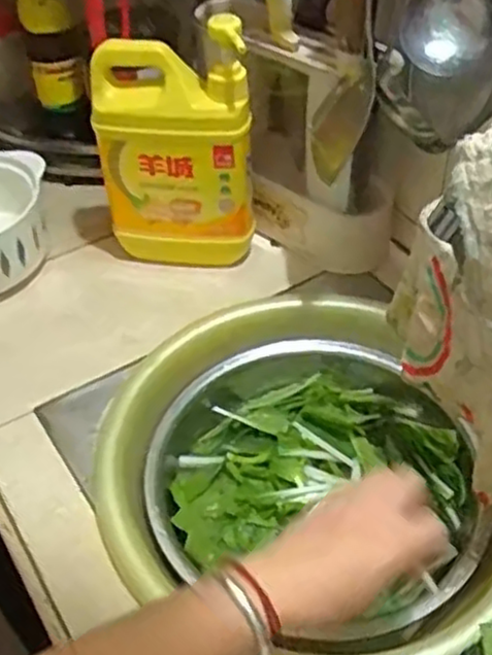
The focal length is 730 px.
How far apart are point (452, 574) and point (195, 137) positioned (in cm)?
44.0

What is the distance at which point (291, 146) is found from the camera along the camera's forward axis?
784 mm

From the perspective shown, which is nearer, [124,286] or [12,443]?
[12,443]

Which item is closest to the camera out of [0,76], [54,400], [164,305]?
[54,400]

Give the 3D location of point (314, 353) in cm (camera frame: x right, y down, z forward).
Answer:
(7.1, 2.8, 76.0)

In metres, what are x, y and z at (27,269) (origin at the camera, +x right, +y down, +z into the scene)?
(-0.227, -0.060, 0.776)

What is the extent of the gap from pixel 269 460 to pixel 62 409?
0.197 metres

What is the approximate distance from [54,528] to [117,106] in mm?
379

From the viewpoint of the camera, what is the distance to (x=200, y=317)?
0.732 m

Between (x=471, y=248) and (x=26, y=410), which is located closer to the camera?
(x=471, y=248)

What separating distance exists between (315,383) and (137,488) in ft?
0.716

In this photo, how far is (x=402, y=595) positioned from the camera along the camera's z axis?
60.6cm

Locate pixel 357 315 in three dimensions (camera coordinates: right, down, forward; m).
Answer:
(0.115, -0.012, 0.752)

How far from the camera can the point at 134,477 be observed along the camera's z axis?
62.6 cm

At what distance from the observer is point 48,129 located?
42.97 inches

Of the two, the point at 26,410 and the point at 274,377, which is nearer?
the point at 26,410

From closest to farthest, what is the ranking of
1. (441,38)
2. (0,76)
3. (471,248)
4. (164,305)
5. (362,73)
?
(471,248), (441,38), (362,73), (164,305), (0,76)

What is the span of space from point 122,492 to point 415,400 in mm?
313

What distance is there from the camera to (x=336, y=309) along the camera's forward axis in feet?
2.434

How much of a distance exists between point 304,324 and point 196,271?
0.451ft

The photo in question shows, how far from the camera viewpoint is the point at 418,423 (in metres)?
0.713

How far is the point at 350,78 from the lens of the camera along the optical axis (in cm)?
63.1

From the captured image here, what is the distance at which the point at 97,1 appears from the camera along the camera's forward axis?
0.803 metres
